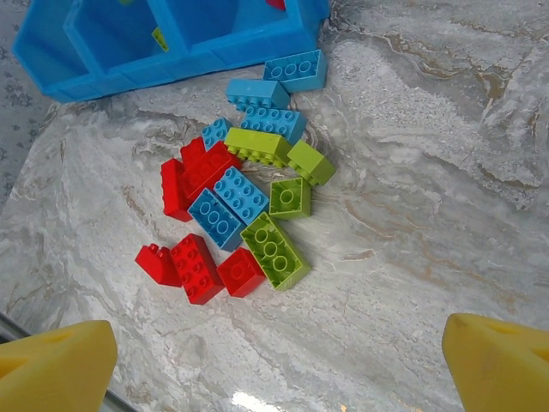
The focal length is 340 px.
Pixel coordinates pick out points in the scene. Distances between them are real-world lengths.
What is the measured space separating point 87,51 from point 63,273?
0.297 m

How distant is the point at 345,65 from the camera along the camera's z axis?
0.337m

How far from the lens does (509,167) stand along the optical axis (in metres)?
0.240

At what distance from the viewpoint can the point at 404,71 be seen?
0.304m

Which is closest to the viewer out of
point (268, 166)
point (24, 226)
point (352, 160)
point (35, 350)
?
point (35, 350)

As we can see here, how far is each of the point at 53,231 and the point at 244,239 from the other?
358 mm

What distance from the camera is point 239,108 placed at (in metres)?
0.375

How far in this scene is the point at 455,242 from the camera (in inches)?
9.55

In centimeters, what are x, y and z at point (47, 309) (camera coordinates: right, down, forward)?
(-30.5, 13.8, 44.4)

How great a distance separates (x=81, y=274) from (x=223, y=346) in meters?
0.246

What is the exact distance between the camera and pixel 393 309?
0.248 m

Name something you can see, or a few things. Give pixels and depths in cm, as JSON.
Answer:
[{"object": "tray", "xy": [197, 58], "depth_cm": 37.9}, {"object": "table", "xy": [412, 215], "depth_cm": 26.3}]

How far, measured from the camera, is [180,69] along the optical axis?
0.409 metres

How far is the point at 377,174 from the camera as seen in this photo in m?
0.286

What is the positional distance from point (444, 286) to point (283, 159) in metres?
0.172

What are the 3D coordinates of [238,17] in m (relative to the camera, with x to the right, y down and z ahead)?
(-0.050, -0.249, 0.438)

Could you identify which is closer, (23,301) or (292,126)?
(292,126)

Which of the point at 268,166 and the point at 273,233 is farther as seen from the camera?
the point at 268,166
